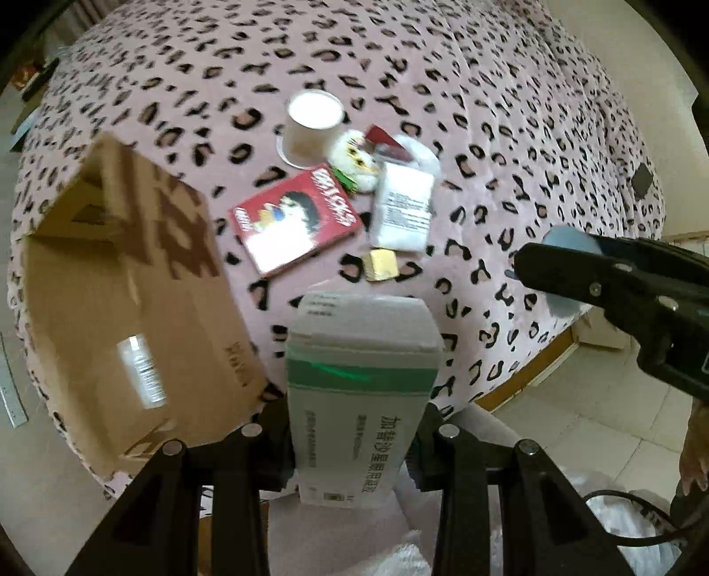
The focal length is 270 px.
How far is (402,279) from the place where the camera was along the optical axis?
318 millimetres

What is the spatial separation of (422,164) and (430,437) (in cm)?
32.1

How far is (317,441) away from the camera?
0.248 feet

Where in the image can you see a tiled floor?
(597,425)

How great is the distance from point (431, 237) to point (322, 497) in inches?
11.81

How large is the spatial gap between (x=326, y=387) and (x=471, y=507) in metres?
0.049

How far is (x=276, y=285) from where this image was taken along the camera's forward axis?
0.947ft

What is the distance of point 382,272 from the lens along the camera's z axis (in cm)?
29.5

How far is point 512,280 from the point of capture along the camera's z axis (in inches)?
13.45

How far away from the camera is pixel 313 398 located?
6.7 centimetres

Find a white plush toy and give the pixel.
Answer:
(359,160)

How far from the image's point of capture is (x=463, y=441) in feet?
0.236

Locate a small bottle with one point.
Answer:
(142, 372)

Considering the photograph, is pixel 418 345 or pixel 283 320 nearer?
pixel 418 345

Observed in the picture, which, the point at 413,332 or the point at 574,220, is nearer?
the point at 413,332

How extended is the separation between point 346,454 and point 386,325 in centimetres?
4.7

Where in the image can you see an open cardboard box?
[132,288]

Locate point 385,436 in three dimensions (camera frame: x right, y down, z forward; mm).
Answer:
(10, 41, 74)

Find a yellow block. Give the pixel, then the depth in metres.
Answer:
[380,264], 0.293 metres

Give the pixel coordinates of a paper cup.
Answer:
[309, 124]

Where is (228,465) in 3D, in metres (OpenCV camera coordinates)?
(-0.033, 0.044, 0.057)

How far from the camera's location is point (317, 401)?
0.068 metres

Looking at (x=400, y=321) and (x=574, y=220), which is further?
(x=574, y=220)
